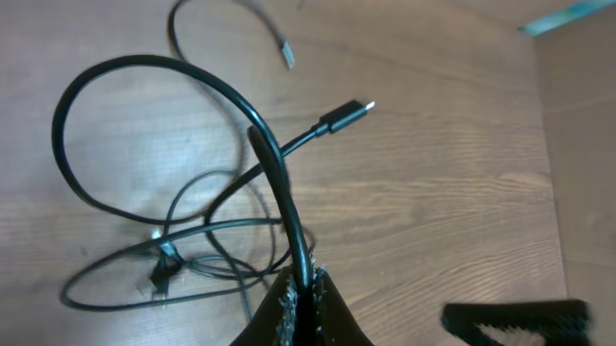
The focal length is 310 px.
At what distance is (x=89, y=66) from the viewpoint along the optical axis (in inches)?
12.20

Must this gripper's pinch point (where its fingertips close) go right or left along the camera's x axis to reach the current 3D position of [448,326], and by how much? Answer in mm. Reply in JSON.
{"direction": "right", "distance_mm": 97}

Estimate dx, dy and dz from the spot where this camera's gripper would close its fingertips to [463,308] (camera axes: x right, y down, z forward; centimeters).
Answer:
(10.5, 5.7, 11.3)

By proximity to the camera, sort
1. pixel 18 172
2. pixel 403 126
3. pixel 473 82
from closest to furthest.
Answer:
pixel 18 172 → pixel 403 126 → pixel 473 82

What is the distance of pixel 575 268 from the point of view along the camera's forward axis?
0.775m

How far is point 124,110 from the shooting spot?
32.2cm

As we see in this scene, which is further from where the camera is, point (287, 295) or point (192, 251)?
point (192, 251)

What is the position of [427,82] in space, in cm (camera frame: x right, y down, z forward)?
(22.3, -17.2, 58.5)

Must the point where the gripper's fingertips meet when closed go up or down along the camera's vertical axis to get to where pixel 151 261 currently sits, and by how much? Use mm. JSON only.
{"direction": "down", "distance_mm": 58}

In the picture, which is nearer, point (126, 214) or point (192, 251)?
point (126, 214)

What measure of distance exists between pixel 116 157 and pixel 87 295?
0.441ft

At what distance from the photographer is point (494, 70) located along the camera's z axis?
0.718 meters

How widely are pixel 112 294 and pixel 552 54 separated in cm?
105.7

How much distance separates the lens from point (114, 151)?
0.314 m

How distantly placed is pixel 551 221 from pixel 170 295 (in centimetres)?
89.0

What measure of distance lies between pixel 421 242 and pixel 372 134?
204mm

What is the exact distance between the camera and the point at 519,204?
28.00 inches

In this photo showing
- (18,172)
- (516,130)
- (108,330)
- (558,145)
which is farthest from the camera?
(558,145)

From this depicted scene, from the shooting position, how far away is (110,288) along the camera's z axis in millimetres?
300

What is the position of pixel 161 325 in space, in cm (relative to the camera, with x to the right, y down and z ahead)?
(-15.2, 15.7, 31.9)

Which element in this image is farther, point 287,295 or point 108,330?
point 108,330

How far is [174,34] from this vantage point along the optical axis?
35.6cm

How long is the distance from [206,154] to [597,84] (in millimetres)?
900

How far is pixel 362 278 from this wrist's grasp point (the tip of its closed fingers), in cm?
39.1

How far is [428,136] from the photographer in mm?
570

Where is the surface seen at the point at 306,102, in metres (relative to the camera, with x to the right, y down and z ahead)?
(-0.004, -0.100, 0.440)

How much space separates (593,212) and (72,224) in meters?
1.009
